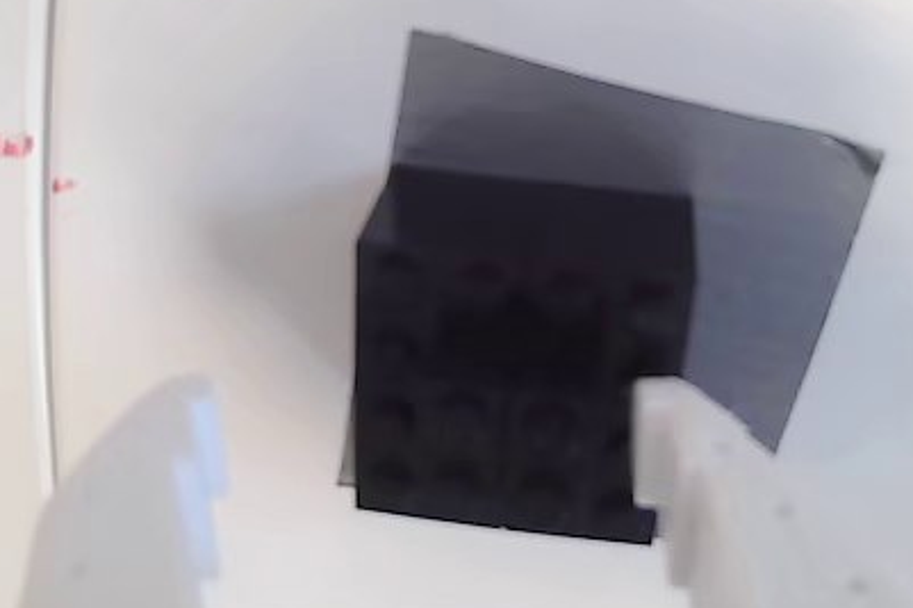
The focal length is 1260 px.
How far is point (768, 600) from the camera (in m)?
0.081
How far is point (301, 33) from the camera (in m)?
0.130
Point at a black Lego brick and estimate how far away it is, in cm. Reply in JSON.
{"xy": [517, 301], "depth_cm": 11.8}
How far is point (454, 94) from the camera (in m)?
0.131
